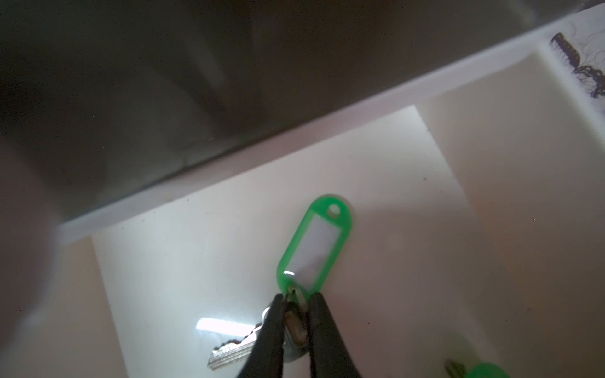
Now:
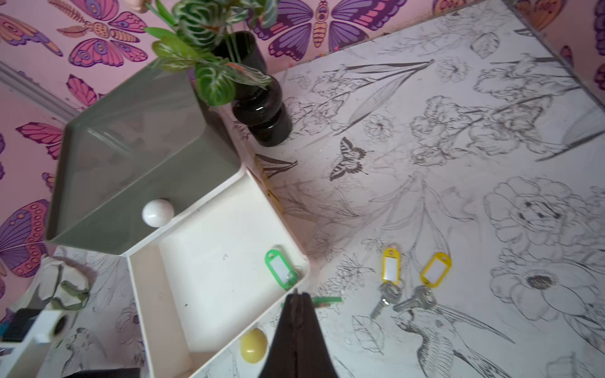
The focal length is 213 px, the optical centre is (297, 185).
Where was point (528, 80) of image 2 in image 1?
out of view
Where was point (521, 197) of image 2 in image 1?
out of view
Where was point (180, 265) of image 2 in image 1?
[163, 294]
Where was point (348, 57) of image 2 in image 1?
out of view
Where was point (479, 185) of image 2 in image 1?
out of view
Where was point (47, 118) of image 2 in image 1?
out of view
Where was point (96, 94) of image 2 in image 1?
out of view
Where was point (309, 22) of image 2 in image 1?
out of view
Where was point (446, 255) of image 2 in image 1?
out of view
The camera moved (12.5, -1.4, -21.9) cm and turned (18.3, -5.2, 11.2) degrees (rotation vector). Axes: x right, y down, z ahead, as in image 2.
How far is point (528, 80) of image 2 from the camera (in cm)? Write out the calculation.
Match in image 1: out of view, so can't triangulate
Depth ≈ 35.7 cm
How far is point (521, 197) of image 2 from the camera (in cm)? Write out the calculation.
Match in image 1: out of view, so can't triangulate
Depth ≈ 29.4 cm
